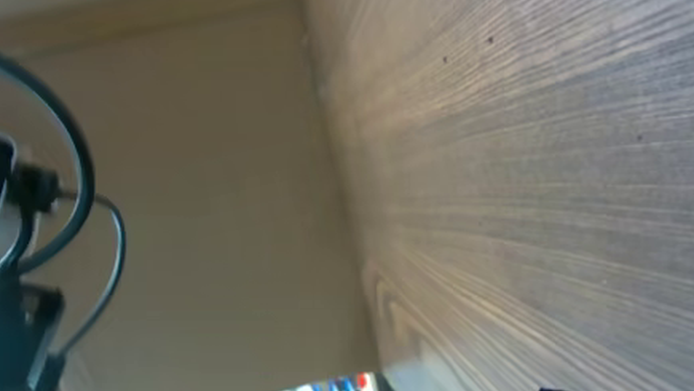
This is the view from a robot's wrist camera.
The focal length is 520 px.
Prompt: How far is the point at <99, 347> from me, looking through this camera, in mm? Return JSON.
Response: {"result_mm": 882}

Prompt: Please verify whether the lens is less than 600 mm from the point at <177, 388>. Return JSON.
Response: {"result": false}

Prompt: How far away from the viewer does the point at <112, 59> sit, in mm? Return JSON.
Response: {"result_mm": 846}

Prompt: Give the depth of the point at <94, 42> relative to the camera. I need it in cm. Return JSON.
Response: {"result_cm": 84}

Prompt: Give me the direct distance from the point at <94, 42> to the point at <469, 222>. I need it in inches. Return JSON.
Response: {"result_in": 29}

